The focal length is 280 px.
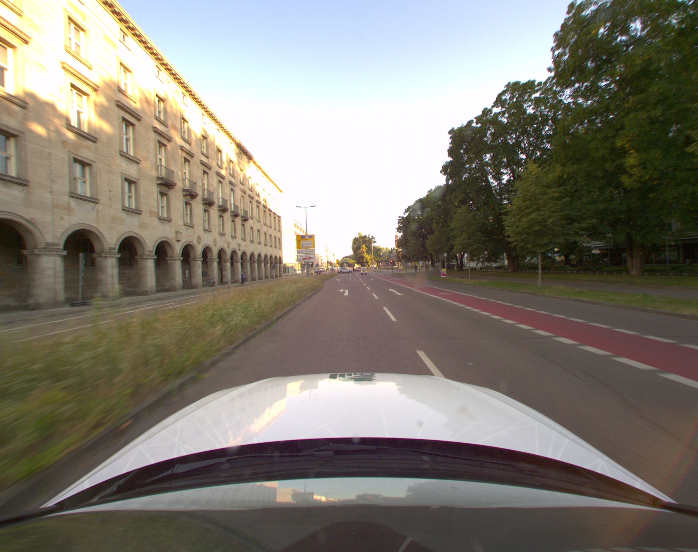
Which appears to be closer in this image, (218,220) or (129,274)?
(129,274)

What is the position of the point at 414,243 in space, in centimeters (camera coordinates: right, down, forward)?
(1058, -523, 4539)

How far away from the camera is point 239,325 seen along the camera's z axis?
611 centimetres

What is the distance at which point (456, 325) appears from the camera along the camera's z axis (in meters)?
7.25

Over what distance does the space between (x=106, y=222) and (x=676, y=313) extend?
27822 millimetres

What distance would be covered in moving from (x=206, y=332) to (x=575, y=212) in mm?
19206

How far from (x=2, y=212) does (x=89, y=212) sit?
14.7ft

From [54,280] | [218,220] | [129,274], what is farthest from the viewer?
[218,220]

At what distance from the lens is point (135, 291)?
83.0 ft

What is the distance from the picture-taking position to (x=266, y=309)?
7.74 meters

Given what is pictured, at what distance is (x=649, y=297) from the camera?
1120cm

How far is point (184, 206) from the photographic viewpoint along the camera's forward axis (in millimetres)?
27365

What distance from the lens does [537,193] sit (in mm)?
15805

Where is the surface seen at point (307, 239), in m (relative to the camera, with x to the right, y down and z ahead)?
(-4.55, -3.96, 30.53)

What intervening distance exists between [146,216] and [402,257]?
42707mm

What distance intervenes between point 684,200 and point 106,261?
1290 inches

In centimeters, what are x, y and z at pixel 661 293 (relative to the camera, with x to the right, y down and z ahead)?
(1311, 72, 1190)

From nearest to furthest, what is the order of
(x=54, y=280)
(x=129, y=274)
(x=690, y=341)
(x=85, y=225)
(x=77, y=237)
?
(x=690, y=341)
(x=54, y=280)
(x=85, y=225)
(x=77, y=237)
(x=129, y=274)

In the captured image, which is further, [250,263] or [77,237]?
[250,263]

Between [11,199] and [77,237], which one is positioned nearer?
[11,199]

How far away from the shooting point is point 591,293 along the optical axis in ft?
42.6

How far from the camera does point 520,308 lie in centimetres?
1003

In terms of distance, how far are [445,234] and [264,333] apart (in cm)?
3887
